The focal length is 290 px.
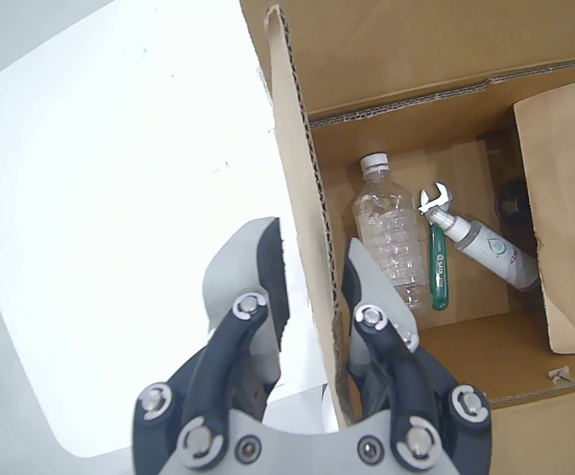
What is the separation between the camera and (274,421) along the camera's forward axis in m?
0.383

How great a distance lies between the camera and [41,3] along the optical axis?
42.5 cm

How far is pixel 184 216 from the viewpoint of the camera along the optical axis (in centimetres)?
39.4

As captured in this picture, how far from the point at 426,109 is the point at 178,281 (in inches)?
13.77

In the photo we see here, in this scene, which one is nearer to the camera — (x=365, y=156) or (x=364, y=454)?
(x=364, y=454)

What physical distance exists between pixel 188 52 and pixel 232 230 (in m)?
0.239

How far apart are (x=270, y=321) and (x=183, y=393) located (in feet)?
0.100

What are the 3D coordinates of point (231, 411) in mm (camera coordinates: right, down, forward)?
(-13, 39, 65)

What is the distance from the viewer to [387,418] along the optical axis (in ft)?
0.198

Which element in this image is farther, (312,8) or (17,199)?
(17,199)

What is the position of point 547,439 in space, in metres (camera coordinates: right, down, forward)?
(0.183, 0.143, 0.172)

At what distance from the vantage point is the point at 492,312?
1.102 ft

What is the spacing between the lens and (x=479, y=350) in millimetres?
264

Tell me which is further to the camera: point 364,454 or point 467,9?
point 467,9

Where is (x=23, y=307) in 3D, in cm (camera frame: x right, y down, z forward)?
(-39.7, 10.5, 43.9)

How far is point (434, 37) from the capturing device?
164mm

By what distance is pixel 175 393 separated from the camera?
74 millimetres

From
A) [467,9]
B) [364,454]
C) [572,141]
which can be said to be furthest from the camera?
[572,141]

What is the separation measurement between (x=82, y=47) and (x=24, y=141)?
159mm

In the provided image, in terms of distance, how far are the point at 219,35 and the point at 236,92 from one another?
0.077 metres

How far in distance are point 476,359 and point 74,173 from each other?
54.4 cm

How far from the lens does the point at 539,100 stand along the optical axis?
201mm

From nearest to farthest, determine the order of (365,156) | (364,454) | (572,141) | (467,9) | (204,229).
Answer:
1. (364,454)
2. (467,9)
3. (572,141)
4. (365,156)
5. (204,229)
